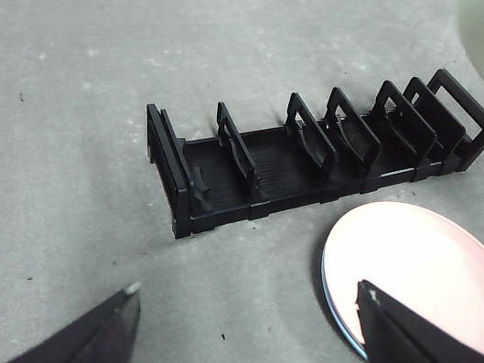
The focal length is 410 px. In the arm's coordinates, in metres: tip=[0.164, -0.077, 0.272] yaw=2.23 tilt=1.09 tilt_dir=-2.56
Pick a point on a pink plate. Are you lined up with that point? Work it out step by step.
Pink plate: pixel (398, 245)
Where the gripper would land, going straight down: below the image
Error right in the image ≈ 0.198 m
Error up in the image ≈ 0.206 m
Image right, in the arm's axes = (cos(yaw), sin(yaw)) = (cos(2.23), sin(2.23)) = (-0.612, 0.790)
Image up, in the arm's axes = (-sin(yaw), cos(yaw)) = (-0.790, -0.612)
Move = error right × image right + error up × image up = 0.198 × (-0.612, 0.790) + 0.206 × (-0.790, -0.612) = (-0.284, 0.030) m
Target = tip + move = (0.164, -0.077) + (-0.284, 0.030) = (-0.120, -0.047) m
Length of the move = √((-0.284)² + 0.030²) = 0.286 m
Lined up (within 0.02 m)? 0.286 ≥ 0.02, so no
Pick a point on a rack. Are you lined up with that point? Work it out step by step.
Rack: pixel (231, 176)
Where the gripper would land, going straight down: below the image
Error right in the image ≈ 0.010 m
Error up in the image ≈ 0.274 m
Image right, in the arm's axes = (cos(yaw), sin(yaw)) = (cos(2.23), sin(2.23)) = (-0.612, 0.790)
Image up, in the arm's axes = (-sin(yaw), cos(yaw)) = (-0.790, -0.612)
Move = error right × image right + error up × image up = 0.010 × (-0.612, 0.790) + 0.274 × (-0.790, -0.612) = (-0.223, -0.160) m
Target = tip + move = (0.164, -0.077) + (-0.223, -0.160) = (-0.059, -0.237) m
Length of the move = √((-0.223)² + (-0.160)²) = 0.274 m
Lined up (within 0.02 m)? 0.274 ≥ 0.02, so no
